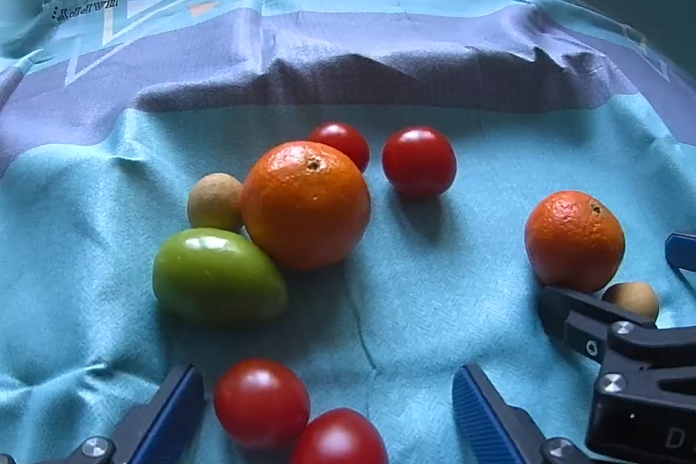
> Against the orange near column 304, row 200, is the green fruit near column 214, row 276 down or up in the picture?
down
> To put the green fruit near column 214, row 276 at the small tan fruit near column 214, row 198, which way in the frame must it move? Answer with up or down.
up
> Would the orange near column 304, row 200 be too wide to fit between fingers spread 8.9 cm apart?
No.
